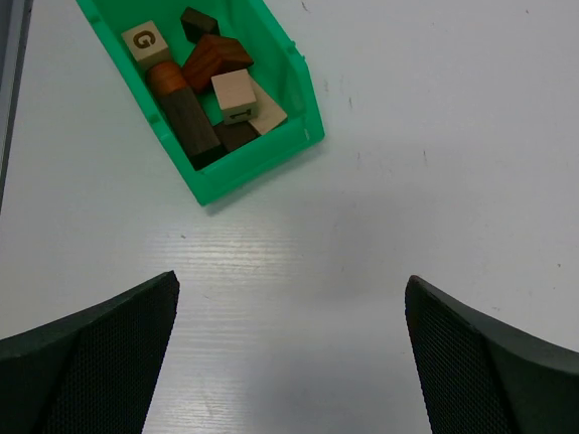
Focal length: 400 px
Centering the tool tip on the dark block at (197, 24) calls for a sideways translation of 0.091 m left.
The camera is separated from the green tray at (112, 10) by 0.343 m.
From the fingertips, the distance to the pale block at (143, 39) comes to 0.297 m.
To be level with the dark block at (197, 24), the gripper must still advance 0.274 m.
The side of the gripper that the green tray at (112, 10) is on is the left.
